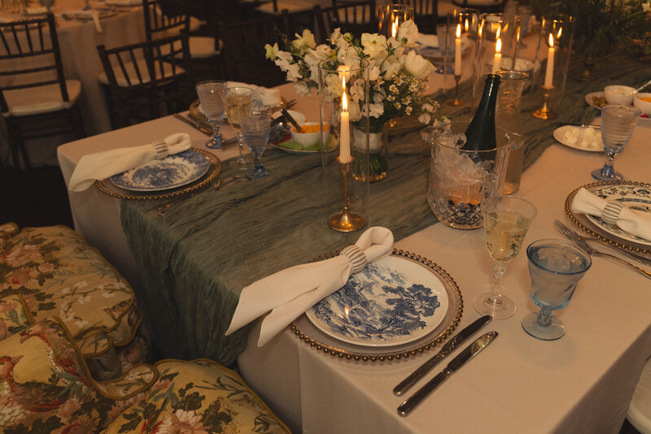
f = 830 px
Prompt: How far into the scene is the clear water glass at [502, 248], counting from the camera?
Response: Around 1.47 metres.

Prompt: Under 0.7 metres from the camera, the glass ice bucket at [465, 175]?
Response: No

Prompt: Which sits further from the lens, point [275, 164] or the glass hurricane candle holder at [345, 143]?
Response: Point [275, 164], by depth.

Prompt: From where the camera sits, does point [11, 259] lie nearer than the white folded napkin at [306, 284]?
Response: No

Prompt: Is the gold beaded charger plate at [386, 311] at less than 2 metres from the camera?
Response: Yes

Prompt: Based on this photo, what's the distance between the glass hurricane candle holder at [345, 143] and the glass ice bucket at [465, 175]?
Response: Roughly 0.25 metres.

